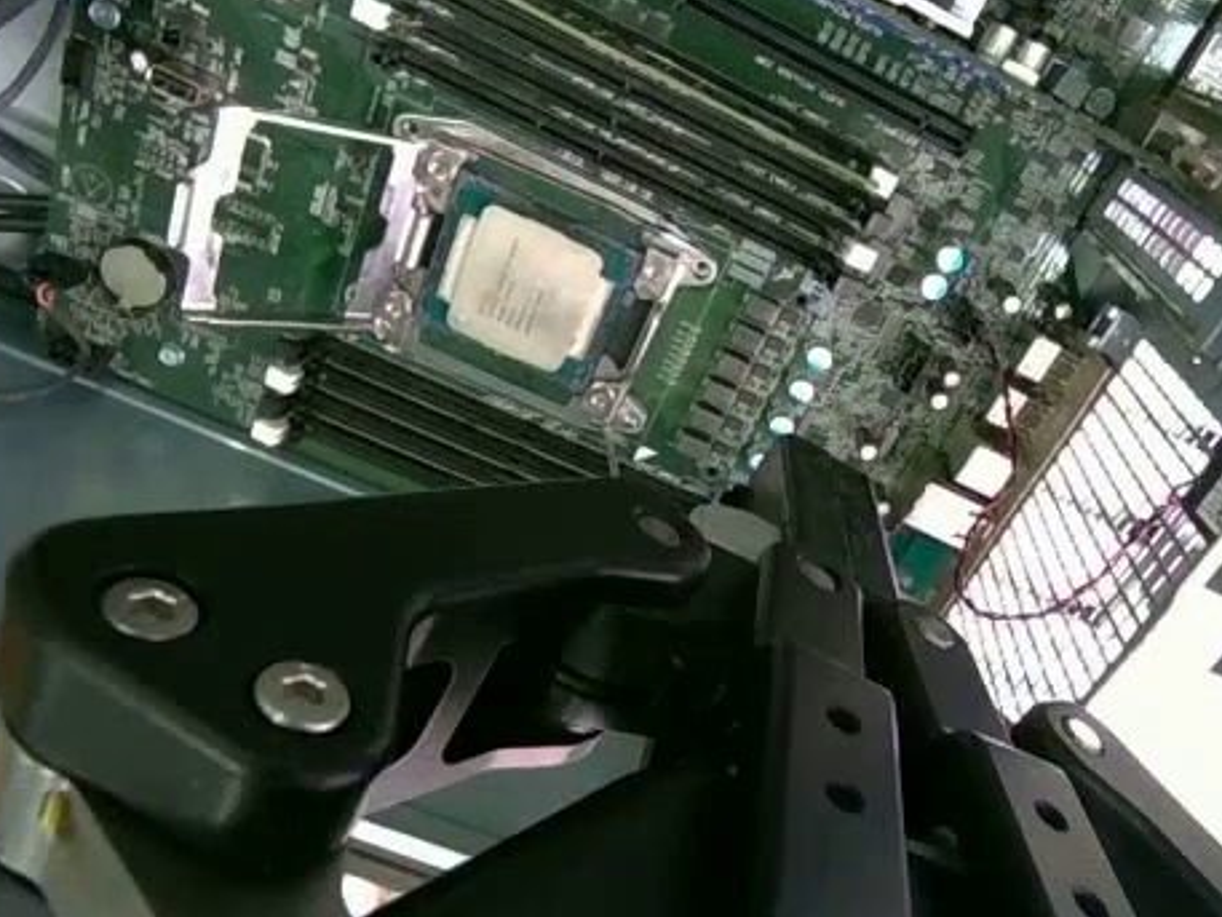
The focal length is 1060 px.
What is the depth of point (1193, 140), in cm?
25.9
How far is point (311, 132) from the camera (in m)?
0.312
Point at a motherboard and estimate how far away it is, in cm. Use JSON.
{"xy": [431, 209], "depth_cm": 31.8}
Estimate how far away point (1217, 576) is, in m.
0.207
